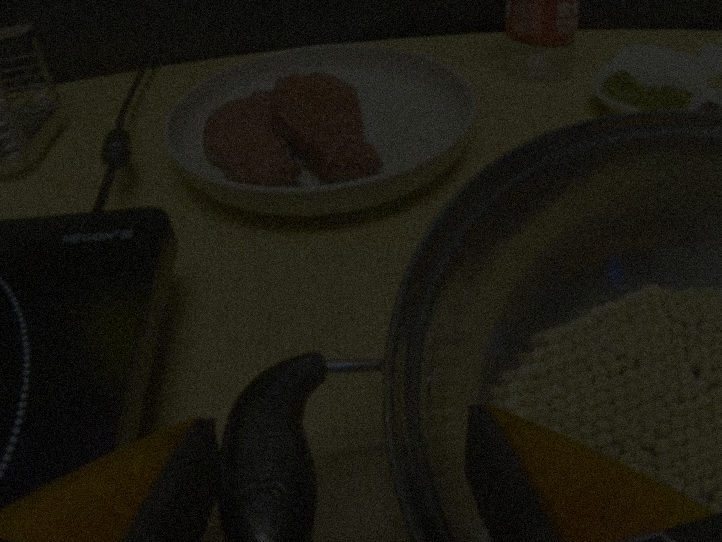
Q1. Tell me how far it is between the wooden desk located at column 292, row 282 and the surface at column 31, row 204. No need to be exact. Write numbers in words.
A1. Nine inches

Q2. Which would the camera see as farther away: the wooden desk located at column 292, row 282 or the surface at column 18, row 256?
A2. The wooden desk located at column 292, row 282

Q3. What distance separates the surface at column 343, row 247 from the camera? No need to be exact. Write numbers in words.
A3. Twelve inches

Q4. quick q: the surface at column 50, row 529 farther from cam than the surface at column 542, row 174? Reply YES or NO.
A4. NO

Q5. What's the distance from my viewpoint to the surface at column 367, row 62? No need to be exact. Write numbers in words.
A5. Sixteen inches

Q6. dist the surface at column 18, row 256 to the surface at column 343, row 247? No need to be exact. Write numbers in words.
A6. Seven inches

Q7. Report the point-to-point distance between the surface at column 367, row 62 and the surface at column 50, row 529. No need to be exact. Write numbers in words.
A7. Seventeen inches

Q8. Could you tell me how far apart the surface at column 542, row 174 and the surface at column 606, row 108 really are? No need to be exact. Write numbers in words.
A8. Nine inches

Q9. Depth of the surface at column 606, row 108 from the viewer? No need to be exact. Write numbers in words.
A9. Fifteen inches

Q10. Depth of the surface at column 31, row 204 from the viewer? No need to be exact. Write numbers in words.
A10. Fourteen inches

